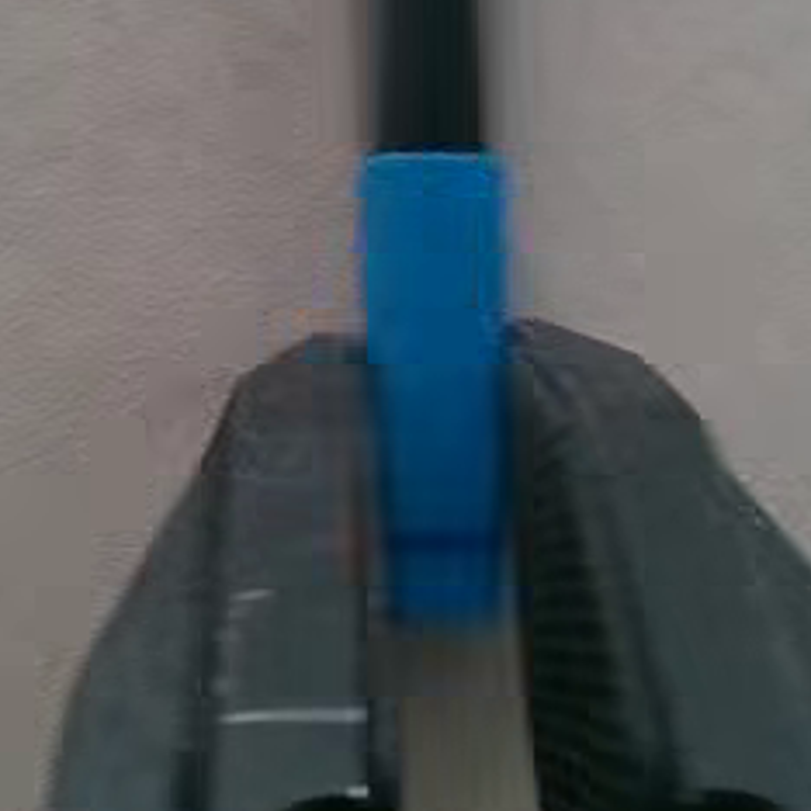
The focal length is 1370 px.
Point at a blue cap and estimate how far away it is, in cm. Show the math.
Location: (431, 386)
Endpoints: (430, 150), (448, 621)
Span in pixels = √((448 − 430)² + (621 − 150)²) = 471 px
Real span ≈ 3.4 cm
Distance = focal length × real span ÷ span in pixels = 1370 × 3.4 ÷ 471 = 9.9 cm
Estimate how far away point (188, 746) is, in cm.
6.2
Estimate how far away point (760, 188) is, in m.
0.11
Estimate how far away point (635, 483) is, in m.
0.07
